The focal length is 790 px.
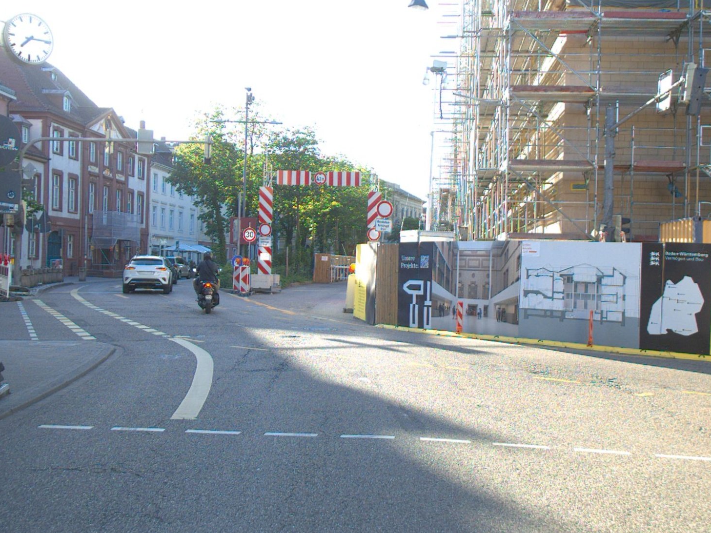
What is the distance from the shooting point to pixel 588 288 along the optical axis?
1577 centimetres

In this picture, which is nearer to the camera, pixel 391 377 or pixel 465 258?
pixel 391 377

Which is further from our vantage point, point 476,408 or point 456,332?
point 456,332

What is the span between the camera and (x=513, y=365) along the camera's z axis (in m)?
12.2

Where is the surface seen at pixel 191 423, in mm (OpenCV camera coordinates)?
(-1574, 1427, 7557)

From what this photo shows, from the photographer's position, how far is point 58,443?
659 centimetres

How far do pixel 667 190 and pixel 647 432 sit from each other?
17.6 m

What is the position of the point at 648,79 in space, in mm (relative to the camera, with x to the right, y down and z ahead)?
(8972, -5450, 24034)

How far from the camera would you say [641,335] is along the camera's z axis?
49.8ft

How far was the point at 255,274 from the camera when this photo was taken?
117 feet

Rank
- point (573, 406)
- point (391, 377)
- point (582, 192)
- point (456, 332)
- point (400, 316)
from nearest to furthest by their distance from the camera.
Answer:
point (573, 406) → point (391, 377) → point (456, 332) → point (400, 316) → point (582, 192)

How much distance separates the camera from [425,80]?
1936 centimetres

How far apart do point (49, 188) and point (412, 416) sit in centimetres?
5258

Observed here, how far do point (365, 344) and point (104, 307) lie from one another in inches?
452

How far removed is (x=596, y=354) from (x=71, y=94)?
6185 centimetres

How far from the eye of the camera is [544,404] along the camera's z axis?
29.6ft

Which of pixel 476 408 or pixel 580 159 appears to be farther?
pixel 580 159

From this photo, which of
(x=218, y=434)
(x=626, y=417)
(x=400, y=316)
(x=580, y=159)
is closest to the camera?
(x=218, y=434)

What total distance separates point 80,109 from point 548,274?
56.2 m

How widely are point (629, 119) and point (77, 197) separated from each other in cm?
4629

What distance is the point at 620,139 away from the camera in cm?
2406

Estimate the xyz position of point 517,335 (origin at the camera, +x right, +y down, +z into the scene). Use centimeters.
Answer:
(335, 137, 1636)

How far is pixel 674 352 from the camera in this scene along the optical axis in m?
14.2
